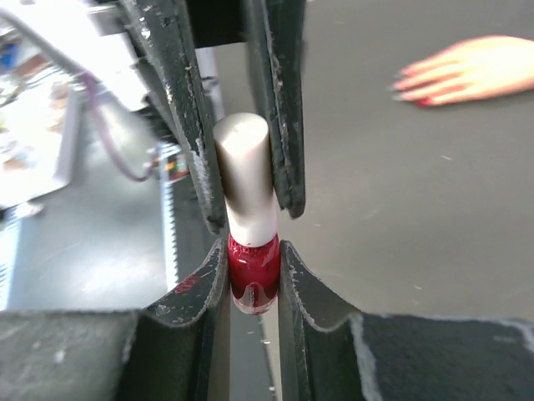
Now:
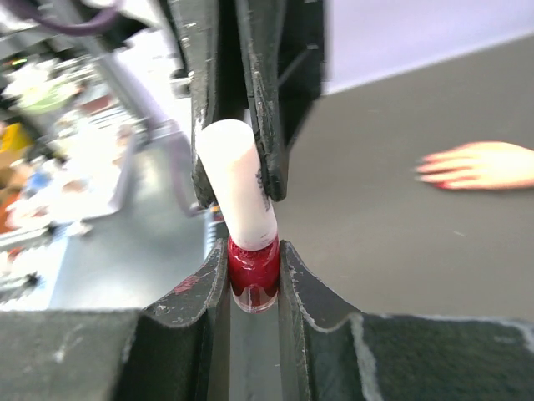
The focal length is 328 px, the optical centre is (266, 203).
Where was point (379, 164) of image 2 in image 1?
[349, 86]
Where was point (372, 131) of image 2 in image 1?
[339, 48]
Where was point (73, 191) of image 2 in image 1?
[16, 169]
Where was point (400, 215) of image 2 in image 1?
[377, 145]
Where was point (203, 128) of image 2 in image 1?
moved
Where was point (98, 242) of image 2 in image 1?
[52, 221]
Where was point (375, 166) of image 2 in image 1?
[345, 90]
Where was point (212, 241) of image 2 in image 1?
[170, 203]
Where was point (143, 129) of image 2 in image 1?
[84, 86]
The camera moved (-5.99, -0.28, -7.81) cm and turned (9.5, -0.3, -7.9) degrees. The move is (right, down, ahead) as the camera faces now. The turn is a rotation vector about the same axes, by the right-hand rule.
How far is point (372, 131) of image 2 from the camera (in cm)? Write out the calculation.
In image 1: (339, 48)
Lens distortion: small
Corrected for the turn = (339, 48) rotated by (-9.5, 0.3, 7.9) degrees = (352, 121)
Shift in x = 352 - 372 = -20 px
Pixels from centre = 352 - 266 = 86 px
Depth = (focal length × move right - pixels from centre × move ahead) / shift = (328 × (-5.99) - 86 × (-7.81)) / (-20) = (-1964.72 - (-671.66)) / (-20) = -1293.06 / (-20) = 64.7 cm
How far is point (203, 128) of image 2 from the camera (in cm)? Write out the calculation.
In image 1: it moved, so can't triangulate
Depth ≈ 9.5 cm
